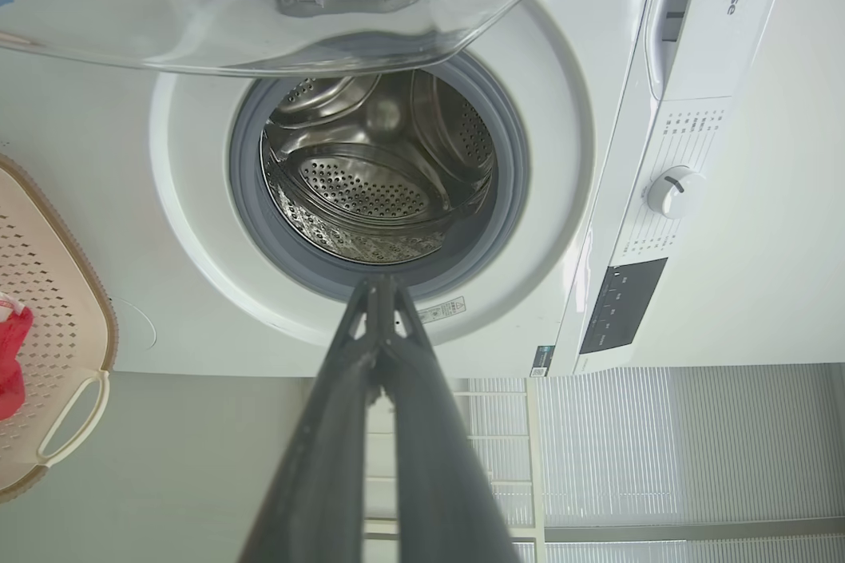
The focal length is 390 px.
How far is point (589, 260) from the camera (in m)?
0.482
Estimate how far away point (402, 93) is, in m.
0.751
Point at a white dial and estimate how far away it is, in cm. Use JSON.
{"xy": [675, 192], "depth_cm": 41.6}
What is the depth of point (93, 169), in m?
0.440
